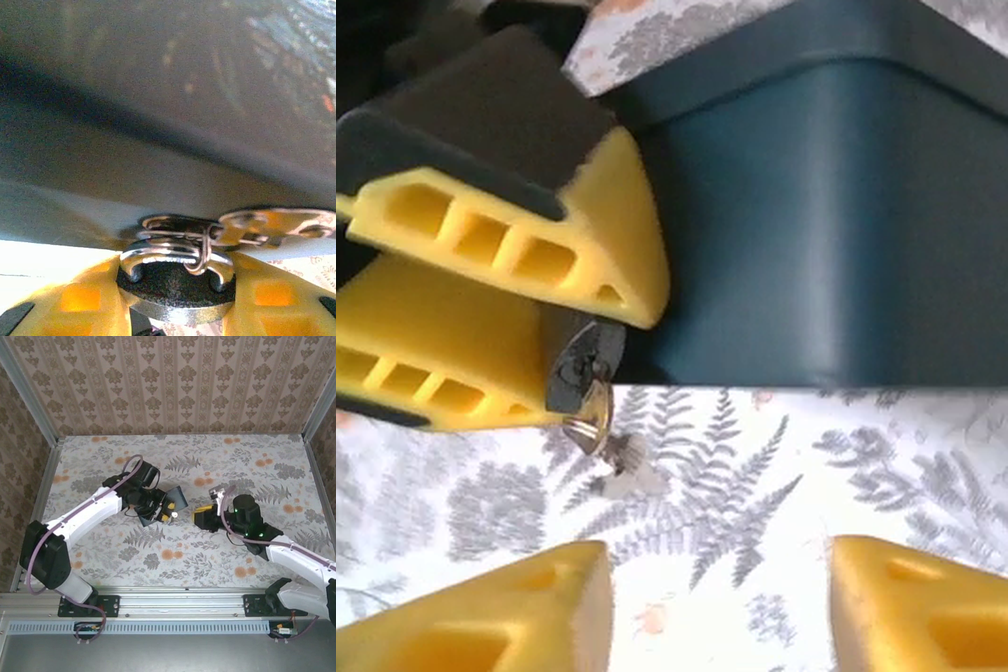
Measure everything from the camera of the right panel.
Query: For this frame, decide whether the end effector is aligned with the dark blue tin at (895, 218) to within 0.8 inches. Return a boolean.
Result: False
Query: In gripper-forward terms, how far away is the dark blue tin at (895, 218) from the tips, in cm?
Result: 5.9
